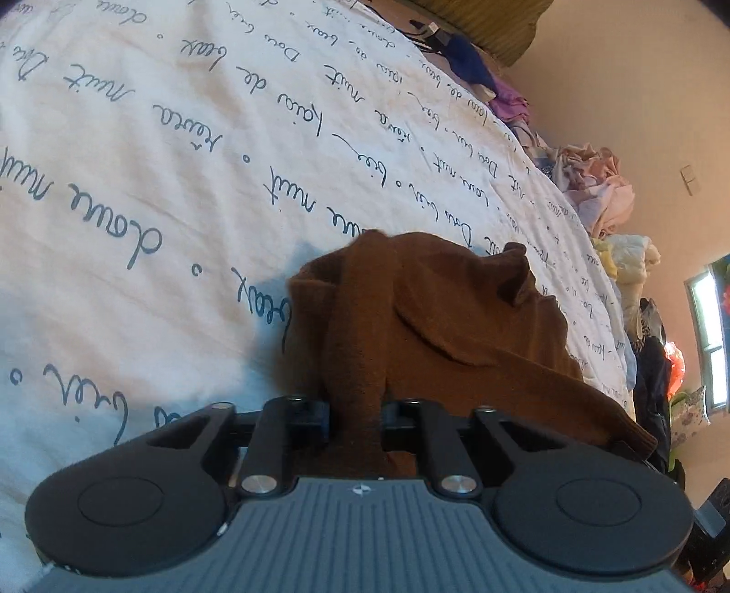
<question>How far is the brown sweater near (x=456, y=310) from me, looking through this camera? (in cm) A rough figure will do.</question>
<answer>About 24 cm.</answer>
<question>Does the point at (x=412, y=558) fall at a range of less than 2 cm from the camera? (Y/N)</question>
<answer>N.</answer>
